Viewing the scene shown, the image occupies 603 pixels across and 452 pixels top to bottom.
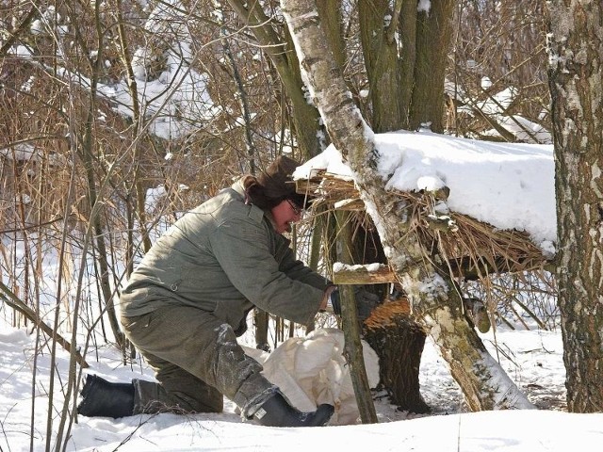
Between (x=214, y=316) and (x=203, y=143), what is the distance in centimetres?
528

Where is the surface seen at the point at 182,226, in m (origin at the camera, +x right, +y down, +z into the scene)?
(-0.58, 0.00, 7.57)

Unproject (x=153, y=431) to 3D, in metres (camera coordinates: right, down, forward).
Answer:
(-0.63, 0.88, 6.65)

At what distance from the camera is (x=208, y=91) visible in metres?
11.4

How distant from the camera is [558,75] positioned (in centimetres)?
531

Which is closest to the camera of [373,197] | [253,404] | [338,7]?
[373,197]

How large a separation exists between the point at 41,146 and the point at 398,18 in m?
3.62

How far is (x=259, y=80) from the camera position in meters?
11.6

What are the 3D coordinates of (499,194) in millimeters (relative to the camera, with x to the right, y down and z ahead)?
(734, -117, 5789)

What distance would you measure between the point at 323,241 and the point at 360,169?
221cm

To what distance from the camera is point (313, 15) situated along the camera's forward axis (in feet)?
19.5

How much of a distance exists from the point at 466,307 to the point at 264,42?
226cm

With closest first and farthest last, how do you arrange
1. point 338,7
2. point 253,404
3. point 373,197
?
point 373,197
point 253,404
point 338,7

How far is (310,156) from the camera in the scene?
7.72 metres

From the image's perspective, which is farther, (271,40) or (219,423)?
(271,40)

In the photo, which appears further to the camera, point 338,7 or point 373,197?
point 338,7

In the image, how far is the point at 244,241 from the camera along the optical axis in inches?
285

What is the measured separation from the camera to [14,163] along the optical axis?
9867 millimetres

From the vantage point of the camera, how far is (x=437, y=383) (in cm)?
930

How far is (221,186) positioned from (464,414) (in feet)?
20.5

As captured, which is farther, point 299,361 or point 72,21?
point 72,21

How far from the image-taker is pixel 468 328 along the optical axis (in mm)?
5984

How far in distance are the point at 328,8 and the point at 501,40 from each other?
660 cm
